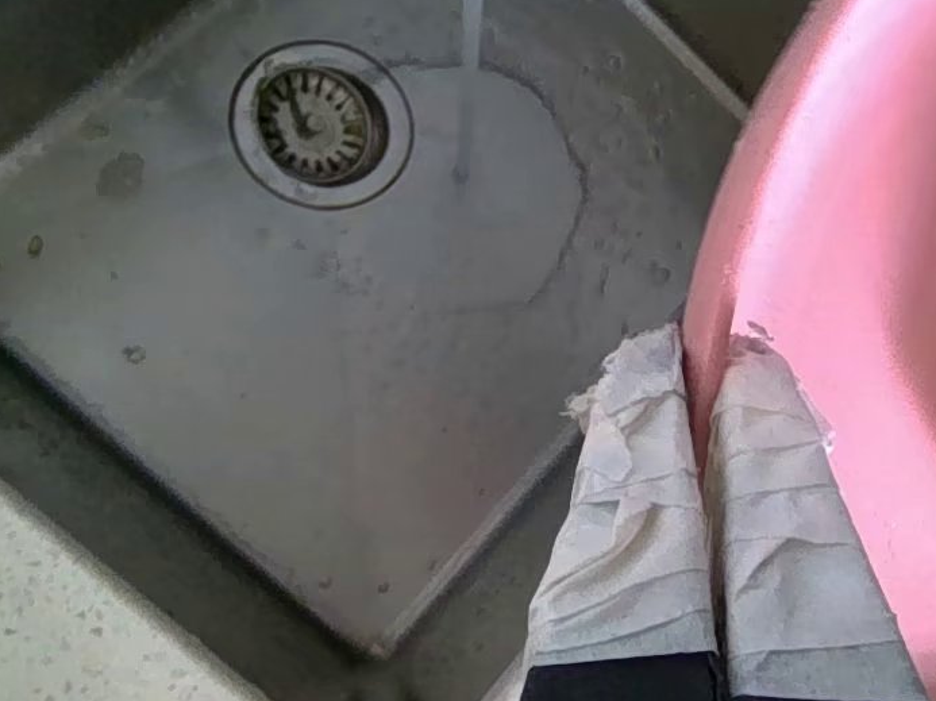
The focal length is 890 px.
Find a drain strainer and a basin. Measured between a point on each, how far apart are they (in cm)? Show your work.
Drain strainer: at (320, 118), depth ≈ 59.8 cm
Basin: at (254, 334), depth ≈ 56.3 cm
Offset in the image plane ≈ 15.2 cm
Depth offset = 59.8 - 56.3 = 3.5 cm
Distance = √(offset in the image plane² + depth offset²) = √(15.2² + 3.5²) = 15.6 cm
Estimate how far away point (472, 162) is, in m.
0.618
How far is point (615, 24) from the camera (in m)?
0.654
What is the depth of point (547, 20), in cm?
64.4
